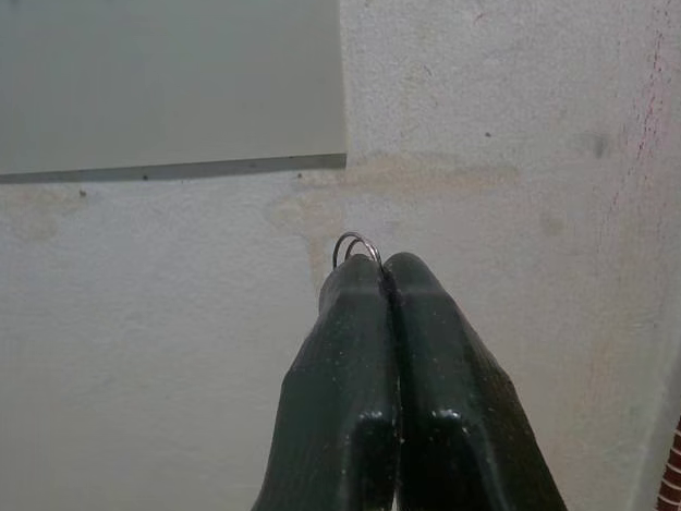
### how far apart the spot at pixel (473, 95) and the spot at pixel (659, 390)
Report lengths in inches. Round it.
12in

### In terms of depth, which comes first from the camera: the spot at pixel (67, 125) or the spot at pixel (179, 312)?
the spot at pixel (67, 125)

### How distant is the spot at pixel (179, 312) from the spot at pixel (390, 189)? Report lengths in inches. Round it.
8in

